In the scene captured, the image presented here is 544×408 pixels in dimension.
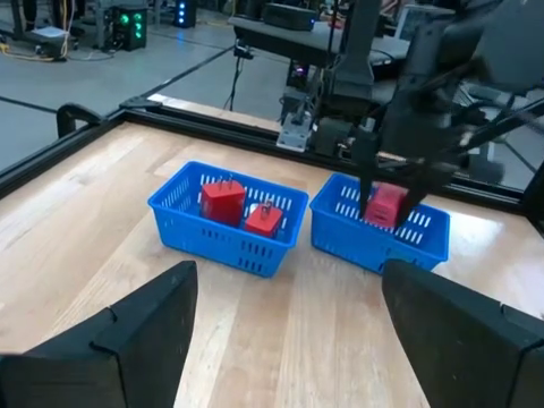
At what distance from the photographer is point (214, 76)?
405.7 cm

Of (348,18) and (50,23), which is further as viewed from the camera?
(50,23)

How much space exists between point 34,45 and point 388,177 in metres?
4.20

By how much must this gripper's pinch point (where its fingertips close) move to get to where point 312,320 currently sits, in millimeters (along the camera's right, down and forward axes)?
(33, 90, 239)

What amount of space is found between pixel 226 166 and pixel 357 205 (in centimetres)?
21.9

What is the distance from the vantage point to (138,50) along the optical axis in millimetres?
4506

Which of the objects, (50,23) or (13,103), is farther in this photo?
(50,23)

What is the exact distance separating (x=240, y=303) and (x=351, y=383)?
0.389ft

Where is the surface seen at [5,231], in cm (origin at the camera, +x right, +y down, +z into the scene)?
(-27.6, 2.9, 36.3)

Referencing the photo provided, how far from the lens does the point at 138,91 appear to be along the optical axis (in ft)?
10.83

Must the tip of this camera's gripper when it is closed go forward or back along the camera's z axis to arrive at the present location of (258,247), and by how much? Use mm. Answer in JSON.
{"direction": "forward", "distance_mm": 247}

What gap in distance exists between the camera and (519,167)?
318.8cm

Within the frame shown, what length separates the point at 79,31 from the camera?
4.08m

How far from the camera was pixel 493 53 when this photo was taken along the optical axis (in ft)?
0.90

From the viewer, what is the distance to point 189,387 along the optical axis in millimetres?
270

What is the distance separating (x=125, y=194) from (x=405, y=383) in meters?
0.37

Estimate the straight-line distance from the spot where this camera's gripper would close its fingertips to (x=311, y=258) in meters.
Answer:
0.32

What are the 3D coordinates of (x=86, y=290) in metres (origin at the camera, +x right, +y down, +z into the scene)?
(-0.168, 0.079, 0.323)

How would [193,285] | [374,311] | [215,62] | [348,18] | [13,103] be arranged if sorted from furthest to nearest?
[215,62]
[13,103]
[348,18]
[374,311]
[193,285]

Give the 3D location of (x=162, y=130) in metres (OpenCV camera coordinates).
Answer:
(-0.195, -0.130, 0.647)

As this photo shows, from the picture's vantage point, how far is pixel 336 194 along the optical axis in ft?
1.58

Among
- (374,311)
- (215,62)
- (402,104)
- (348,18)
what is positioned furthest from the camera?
(215,62)

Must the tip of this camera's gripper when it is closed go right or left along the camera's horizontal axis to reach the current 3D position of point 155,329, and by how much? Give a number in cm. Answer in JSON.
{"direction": "left", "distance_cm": 2.8}

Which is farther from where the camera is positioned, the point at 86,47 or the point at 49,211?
the point at 86,47

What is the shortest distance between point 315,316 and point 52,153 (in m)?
0.40

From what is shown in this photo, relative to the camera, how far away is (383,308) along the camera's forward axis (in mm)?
379

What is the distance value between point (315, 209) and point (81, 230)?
0.839 feet
